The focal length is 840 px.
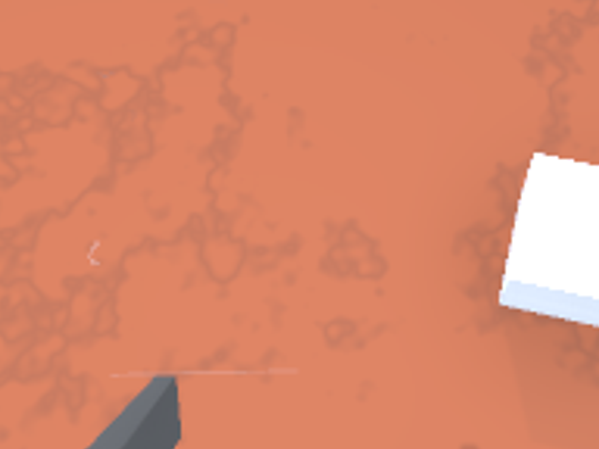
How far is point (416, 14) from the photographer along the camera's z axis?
0.989 ft

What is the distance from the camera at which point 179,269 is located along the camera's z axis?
0.295m

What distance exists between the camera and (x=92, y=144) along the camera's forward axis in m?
0.311

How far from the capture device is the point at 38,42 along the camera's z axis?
1.061 feet

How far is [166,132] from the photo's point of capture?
30.7 cm
